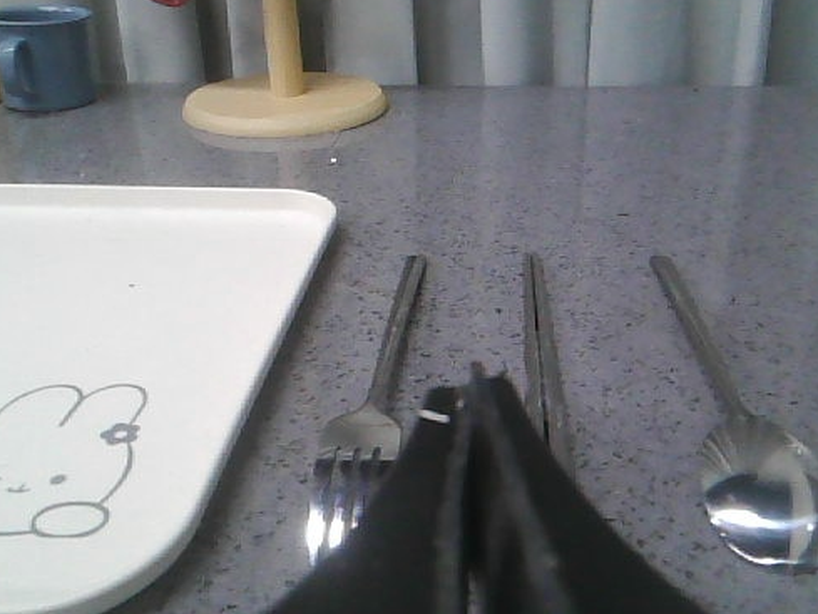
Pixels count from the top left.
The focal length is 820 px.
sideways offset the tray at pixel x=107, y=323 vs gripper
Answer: 5.6 in left, more or less.
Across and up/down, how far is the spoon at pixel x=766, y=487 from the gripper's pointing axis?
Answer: You'd move 3.3 in right and 3.3 in down.
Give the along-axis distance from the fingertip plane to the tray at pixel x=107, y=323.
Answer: 7.6 in in the pointing direction.
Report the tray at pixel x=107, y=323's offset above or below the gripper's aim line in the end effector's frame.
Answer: Move 3.2 in down.
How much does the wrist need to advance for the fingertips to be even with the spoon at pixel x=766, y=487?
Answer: Something like 3.9 in.
